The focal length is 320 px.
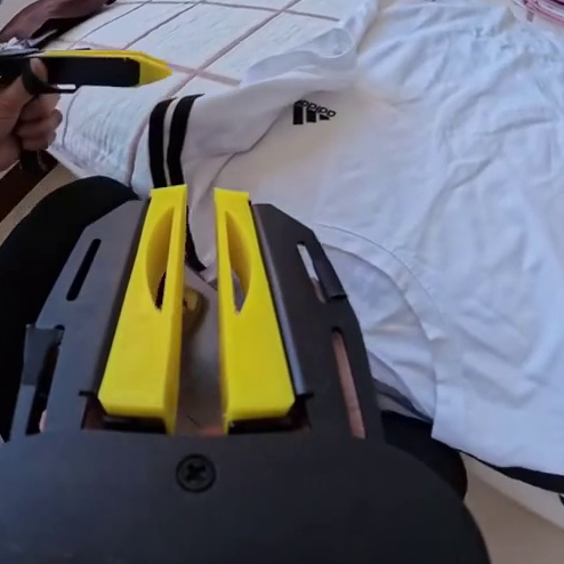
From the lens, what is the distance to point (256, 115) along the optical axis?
265mm

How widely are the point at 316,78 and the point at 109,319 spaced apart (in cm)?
30.0

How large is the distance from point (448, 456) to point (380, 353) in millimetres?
99

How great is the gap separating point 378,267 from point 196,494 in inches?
8.36

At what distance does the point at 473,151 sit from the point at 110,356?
313 millimetres

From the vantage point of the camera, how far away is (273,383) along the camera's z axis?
2.72 inches

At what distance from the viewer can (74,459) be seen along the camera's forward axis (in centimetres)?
4.4

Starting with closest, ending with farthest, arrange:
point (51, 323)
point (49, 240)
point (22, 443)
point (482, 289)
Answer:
point (22, 443), point (51, 323), point (482, 289), point (49, 240)

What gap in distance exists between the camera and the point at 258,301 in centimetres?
8.2

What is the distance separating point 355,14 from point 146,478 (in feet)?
1.648

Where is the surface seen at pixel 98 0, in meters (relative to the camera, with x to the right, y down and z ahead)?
(-0.411, -0.684, 0.496)

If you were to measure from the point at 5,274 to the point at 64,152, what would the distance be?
28.4 centimetres

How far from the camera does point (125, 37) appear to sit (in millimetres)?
413

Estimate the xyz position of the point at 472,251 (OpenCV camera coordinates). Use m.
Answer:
(0.145, -0.018, 0.226)

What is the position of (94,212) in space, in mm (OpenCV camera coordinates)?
(-189, -67, 282)

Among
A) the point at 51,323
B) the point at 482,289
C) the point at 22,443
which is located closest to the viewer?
the point at 22,443

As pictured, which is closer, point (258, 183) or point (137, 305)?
point (137, 305)

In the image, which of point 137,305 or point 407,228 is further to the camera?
point 407,228

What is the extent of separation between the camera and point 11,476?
0.037 m

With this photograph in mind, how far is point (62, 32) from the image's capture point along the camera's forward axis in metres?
0.479

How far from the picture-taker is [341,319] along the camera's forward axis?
0.273 ft

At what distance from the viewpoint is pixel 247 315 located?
7.9 cm
